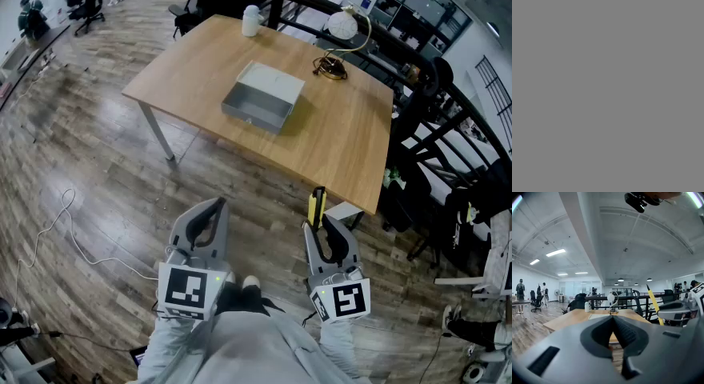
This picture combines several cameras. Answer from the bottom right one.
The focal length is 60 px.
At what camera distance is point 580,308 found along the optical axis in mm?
1235

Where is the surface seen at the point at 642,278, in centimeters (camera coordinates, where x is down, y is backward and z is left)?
(-107.9, -577.5, -404.5)

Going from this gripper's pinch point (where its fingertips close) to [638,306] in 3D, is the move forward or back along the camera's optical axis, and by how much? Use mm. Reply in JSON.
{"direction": "forward", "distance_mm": 673}

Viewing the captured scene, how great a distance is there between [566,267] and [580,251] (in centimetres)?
266.2

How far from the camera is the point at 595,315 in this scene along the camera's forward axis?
674 millimetres

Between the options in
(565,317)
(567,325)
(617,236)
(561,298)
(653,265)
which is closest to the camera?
(567,325)

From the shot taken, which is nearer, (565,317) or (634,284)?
(565,317)

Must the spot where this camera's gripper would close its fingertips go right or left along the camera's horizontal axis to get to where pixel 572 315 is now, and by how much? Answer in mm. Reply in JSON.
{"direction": "left", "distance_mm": 566}

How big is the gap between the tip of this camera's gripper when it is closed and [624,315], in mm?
821

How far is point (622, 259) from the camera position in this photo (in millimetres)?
3568

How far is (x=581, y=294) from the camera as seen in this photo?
4.344ft

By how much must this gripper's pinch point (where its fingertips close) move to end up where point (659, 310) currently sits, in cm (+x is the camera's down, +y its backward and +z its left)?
(2.2, -2.4, -14.7)

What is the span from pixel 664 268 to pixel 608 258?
495.5cm

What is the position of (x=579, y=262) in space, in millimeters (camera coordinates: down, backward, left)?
(-2075, -4163, 2358)

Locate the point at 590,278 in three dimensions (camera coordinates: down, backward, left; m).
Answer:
(-0.935, -5.659, 1.747)

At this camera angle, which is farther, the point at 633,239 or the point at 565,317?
the point at 633,239

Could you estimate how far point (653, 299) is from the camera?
0.152 m

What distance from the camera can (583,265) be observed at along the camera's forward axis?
4729mm

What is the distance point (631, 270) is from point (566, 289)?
6645 millimetres

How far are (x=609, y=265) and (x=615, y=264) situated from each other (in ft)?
1.701

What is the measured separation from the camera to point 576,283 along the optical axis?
5347 millimetres

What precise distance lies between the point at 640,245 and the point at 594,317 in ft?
11.724

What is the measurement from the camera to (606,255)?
10.720 ft

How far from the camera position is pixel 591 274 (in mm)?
5710

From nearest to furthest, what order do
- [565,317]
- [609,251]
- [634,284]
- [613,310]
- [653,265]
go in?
[565,317] < [613,310] < [609,251] < [653,265] < [634,284]

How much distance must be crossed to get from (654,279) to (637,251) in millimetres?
3852

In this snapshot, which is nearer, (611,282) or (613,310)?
(613,310)
